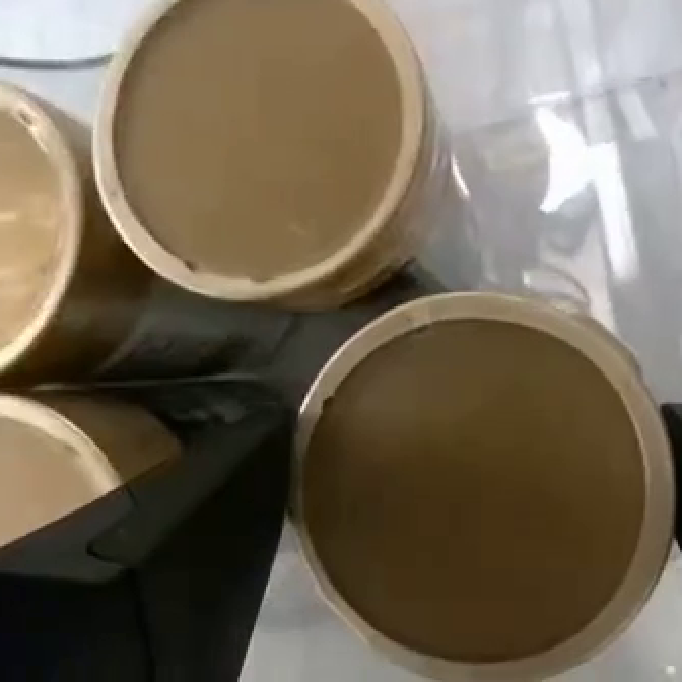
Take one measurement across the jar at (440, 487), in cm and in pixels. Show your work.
Physical size: about 5.5 cm
Edges: (291, 487), (674, 487)
Size in pixels = 674 - 291 = 383 px
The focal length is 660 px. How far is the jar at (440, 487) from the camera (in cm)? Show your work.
Depth = focal length * physical size / size in pixels = 660 * 5.5 / 383 = 9.5 cm
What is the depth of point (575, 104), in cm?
21.0
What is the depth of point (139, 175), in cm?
10.7
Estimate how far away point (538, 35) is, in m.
0.21
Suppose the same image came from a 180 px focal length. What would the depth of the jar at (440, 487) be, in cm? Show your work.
Depth = focal length * physical size / size in pixels = 180 * 5.5 / 383 = 2.6 cm
